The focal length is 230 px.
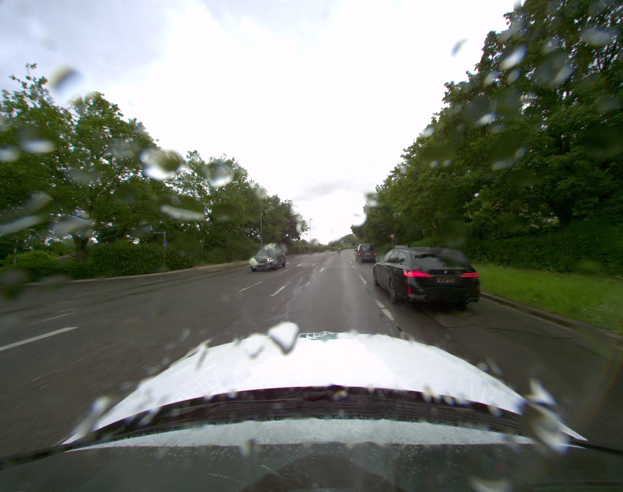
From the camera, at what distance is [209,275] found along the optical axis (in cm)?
1462

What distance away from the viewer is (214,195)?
2569cm

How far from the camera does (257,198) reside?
2874 centimetres

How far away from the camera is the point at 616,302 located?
4.29 m

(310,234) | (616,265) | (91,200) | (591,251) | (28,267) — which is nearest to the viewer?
(616,265)

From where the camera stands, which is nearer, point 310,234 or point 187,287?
point 187,287

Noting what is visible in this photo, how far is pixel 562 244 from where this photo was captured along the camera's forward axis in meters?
9.63

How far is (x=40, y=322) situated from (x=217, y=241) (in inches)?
824

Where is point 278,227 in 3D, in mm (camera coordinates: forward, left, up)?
(40590, 6578, 3016)

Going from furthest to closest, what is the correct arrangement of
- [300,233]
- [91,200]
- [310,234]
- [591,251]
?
[310,234]
[300,233]
[91,200]
[591,251]

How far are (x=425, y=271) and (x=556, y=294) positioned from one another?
126 inches

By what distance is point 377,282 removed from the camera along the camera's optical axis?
28.7 feet

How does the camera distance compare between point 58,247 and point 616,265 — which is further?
point 58,247

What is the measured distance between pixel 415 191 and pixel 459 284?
45.2 feet

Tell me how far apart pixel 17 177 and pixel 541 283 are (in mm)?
24148

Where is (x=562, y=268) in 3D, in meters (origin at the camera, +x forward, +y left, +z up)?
(9.67, -10.25, -0.96)

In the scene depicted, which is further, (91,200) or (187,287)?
(91,200)

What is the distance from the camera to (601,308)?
4251mm

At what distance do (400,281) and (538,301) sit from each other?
3.28 m

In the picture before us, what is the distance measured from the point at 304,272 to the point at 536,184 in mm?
11072

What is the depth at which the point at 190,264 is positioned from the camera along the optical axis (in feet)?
68.6

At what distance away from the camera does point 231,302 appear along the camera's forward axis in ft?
21.5

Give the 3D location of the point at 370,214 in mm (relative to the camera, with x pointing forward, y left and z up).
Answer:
(37870, -8939, 4775)
